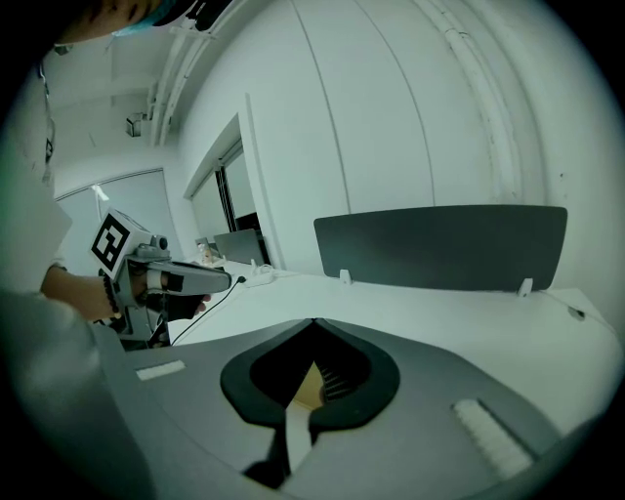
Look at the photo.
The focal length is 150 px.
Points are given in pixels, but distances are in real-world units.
The spot at (366, 213) from the spot at (427, 196), distance?
about 8.8 in
How much distance lies between the spot at (384, 198) and the spot at (241, 288), point to point?
about 28.7 in
Say the depth of the spot at (427, 196).
about 15.4 in
How far does the spot at (241, 288) lie from the point of view of this shot?
about 26.2 in
Determine whether the spot at (228, 218) is positioned at a distance of less than 30 in from the camera.
nope
Judging from the image, how far is the spot at (228, 218) from the spot at (361, 166)?
about 57.0 in
